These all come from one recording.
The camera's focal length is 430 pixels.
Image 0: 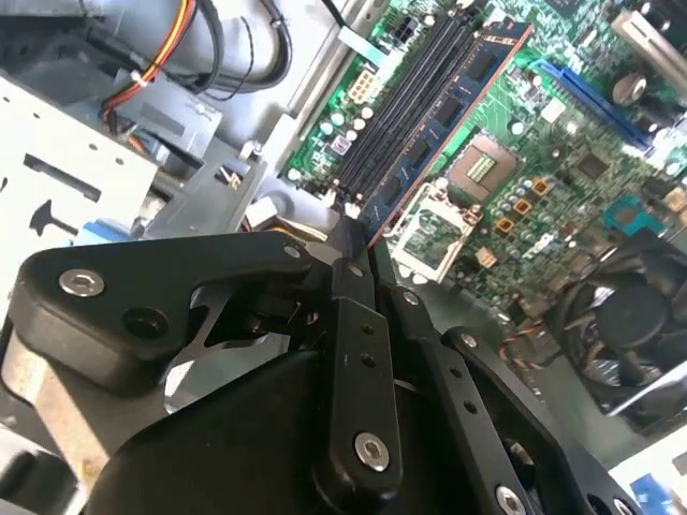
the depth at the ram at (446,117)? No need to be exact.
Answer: 140 mm.
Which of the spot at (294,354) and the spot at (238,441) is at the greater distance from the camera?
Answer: The spot at (294,354).
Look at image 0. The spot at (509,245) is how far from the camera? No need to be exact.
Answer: 343 mm.
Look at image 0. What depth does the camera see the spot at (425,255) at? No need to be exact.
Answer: 343 mm.
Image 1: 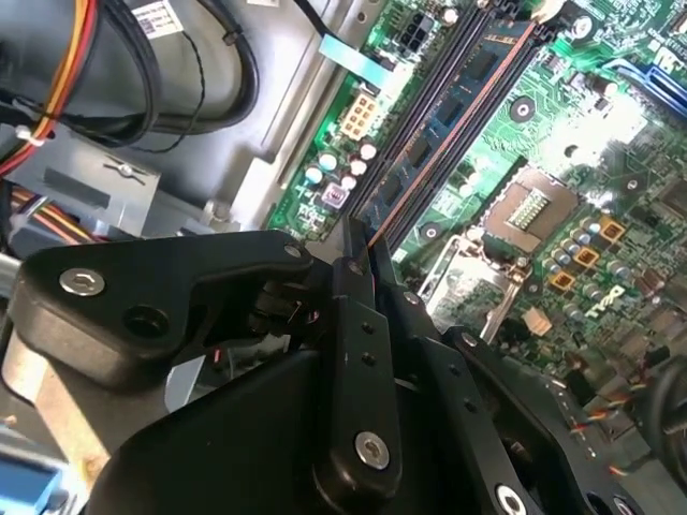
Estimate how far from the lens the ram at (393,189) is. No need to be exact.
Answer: 164 mm.
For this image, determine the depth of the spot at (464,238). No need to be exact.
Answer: 233 mm.
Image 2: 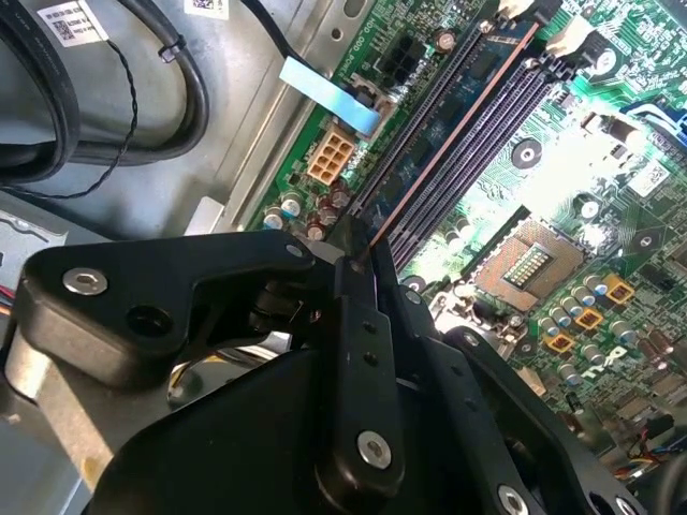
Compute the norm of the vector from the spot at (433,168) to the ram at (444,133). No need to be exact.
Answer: 18 mm.
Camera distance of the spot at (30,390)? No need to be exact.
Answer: 68 mm.
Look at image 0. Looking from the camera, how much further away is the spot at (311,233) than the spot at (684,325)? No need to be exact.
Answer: 111 mm.
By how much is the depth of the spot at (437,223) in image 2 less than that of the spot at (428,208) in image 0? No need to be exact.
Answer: 147 mm.
